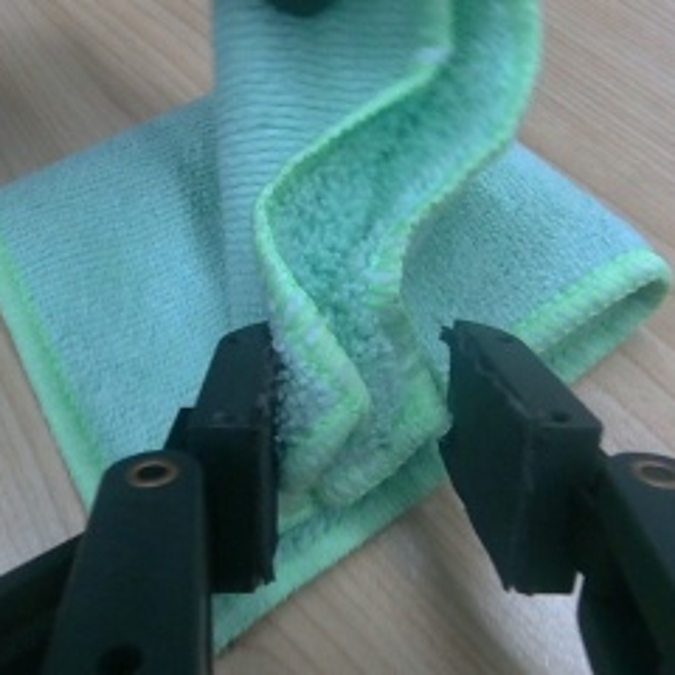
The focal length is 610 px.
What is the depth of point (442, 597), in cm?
11.4
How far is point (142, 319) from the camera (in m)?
0.142
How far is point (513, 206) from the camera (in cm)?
13.2
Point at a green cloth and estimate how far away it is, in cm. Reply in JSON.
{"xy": [322, 203], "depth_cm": 9.5}
